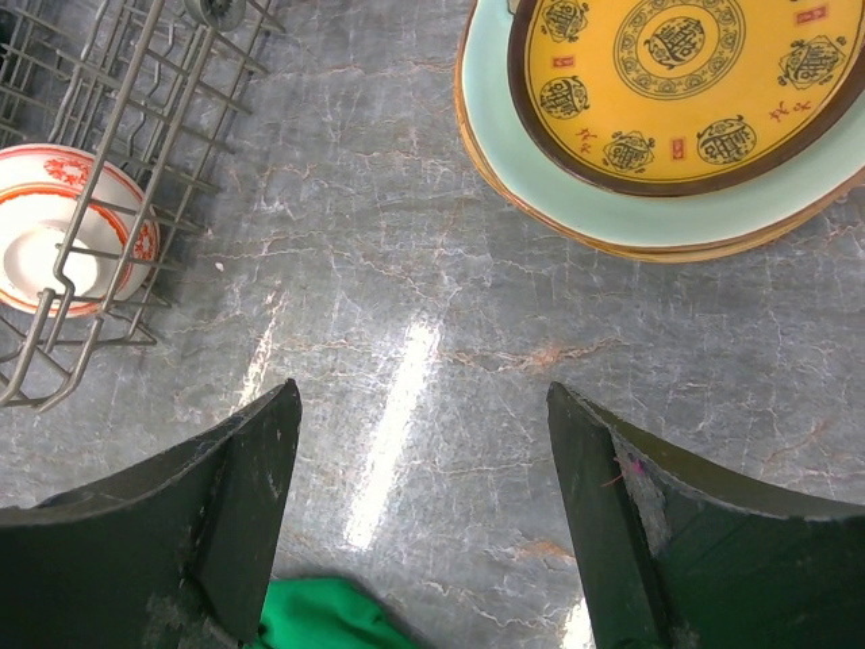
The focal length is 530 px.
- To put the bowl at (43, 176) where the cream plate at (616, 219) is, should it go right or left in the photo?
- Right.
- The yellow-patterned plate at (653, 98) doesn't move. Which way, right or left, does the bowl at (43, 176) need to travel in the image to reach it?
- Right.
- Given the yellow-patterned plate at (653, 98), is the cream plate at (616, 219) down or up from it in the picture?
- Down.
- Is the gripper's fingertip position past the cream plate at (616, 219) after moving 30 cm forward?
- Yes.
